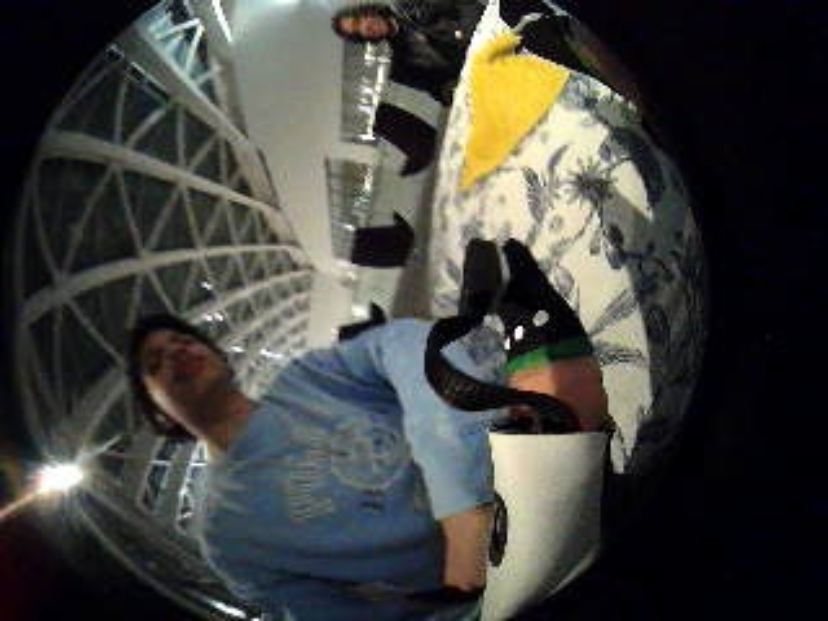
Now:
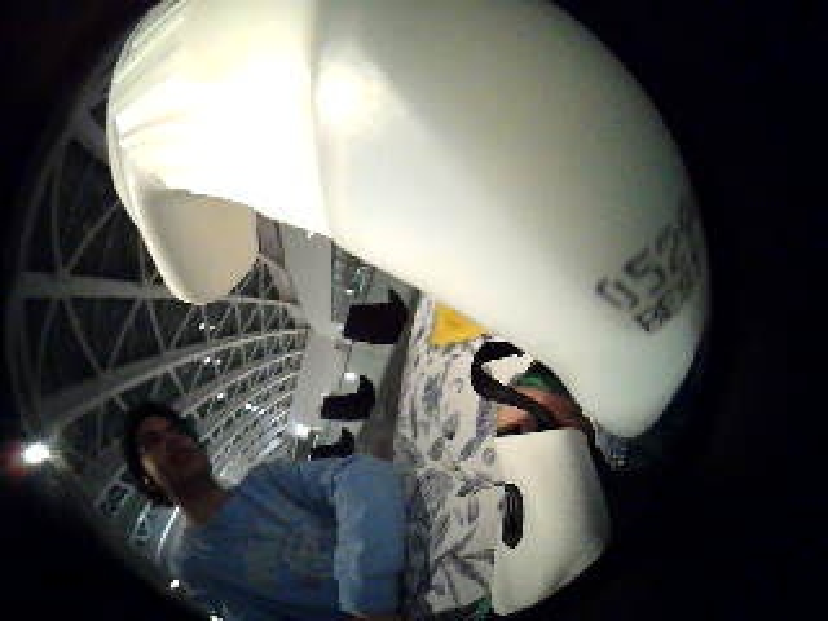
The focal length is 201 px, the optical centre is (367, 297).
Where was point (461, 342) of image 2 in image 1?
[493, 171]
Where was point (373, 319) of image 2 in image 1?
[380, 243]
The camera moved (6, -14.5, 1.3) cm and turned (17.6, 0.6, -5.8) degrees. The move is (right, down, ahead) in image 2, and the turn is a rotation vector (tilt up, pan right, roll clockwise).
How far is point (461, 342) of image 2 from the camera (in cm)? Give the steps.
Same point in image 1: (493, 171)
Lens distortion: too large to triangulate
Estimated depth ≈ 26.5 cm
